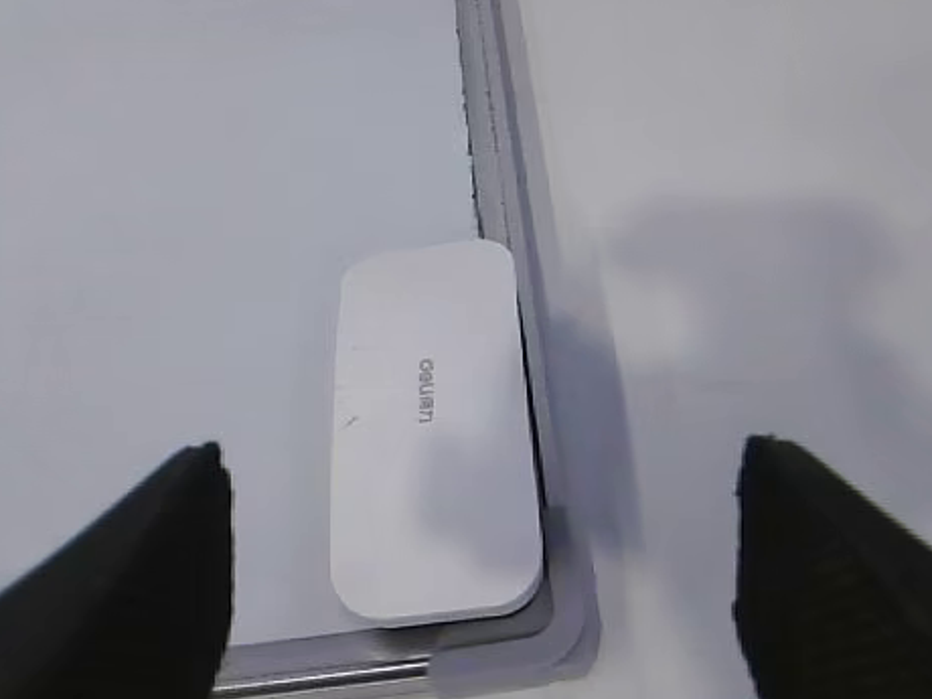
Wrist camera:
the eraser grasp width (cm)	6
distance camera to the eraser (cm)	30
